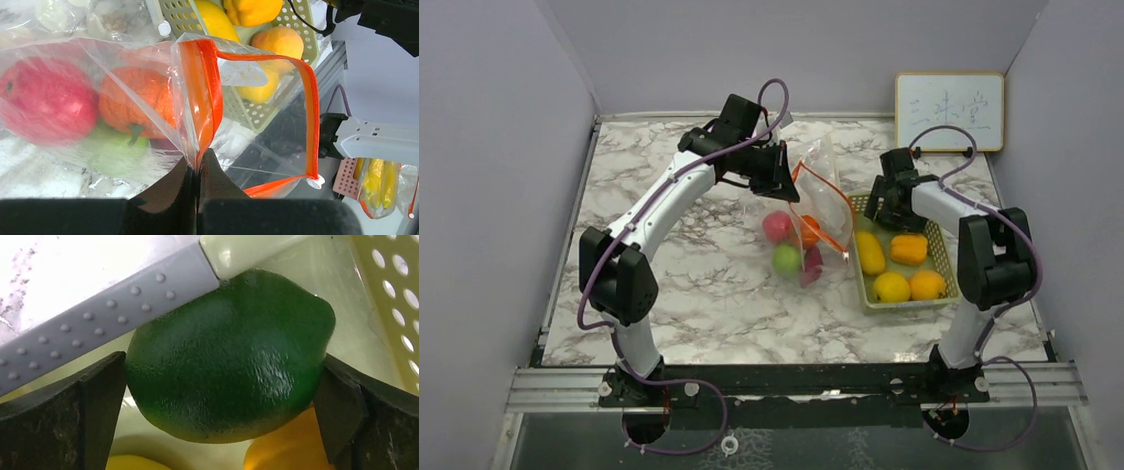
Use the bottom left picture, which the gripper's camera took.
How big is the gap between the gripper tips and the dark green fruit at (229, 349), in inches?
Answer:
The dark green fruit at (229, 349) is 2.0 in away.
